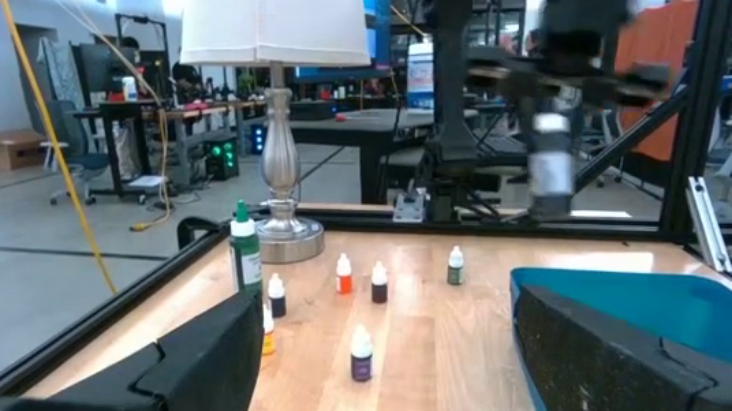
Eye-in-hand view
Who's closer to the camera, pixel [410, 283] or pixel [38, 296]? Answer in a sentence. -> Pixel [410, 283] is nearer the lens.
Work out how far pixel [403, 314] is from the camera's viewpoint. Answer in a sentence. -> I'd say 50 cm.
Can you estimate how far pixel [410, 283] is from pixel [680, 127]? Tell me briefly. -> Around 48 cm.
